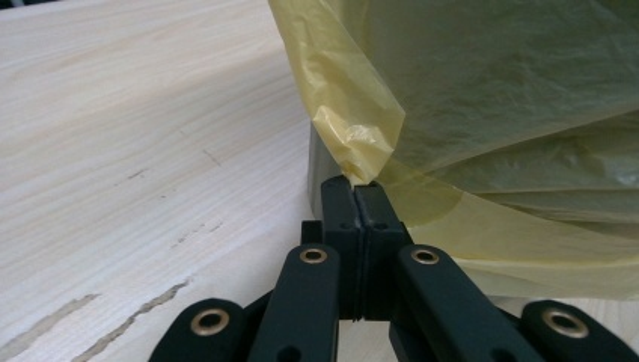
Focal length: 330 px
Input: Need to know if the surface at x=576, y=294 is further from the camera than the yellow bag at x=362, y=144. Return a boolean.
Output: true
